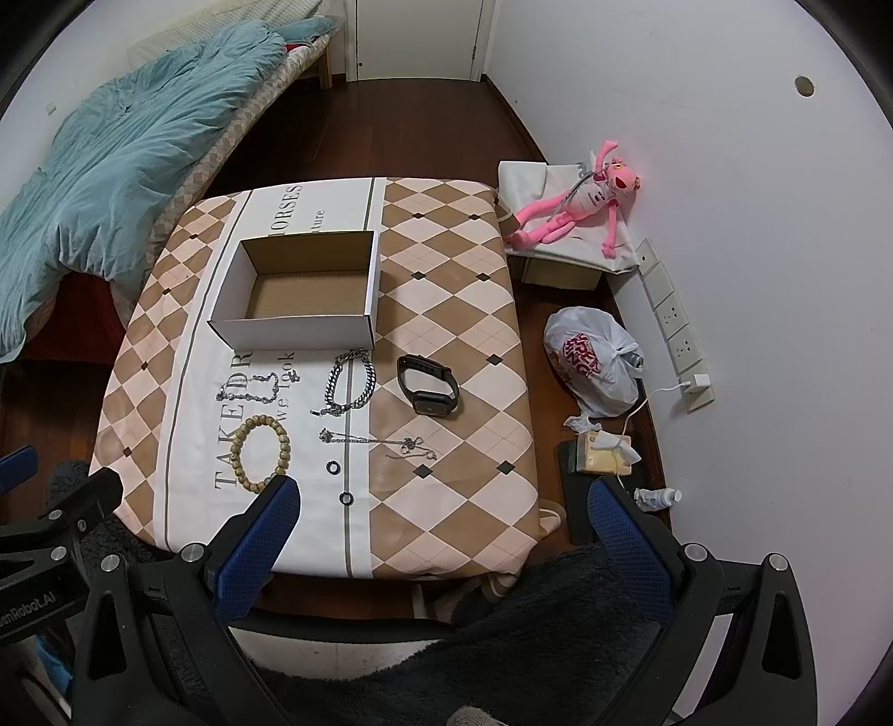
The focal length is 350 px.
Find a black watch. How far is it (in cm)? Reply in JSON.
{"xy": [426, 401], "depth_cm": 33.3}
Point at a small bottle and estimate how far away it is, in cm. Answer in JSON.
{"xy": [652, 500], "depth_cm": 67.0}
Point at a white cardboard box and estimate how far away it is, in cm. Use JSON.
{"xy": [299, 286], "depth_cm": 40.1}
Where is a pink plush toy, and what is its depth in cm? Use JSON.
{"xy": [612, 180], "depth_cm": 68.5}
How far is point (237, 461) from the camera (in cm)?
30.9
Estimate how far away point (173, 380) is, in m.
0.34
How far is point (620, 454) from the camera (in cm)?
70.9
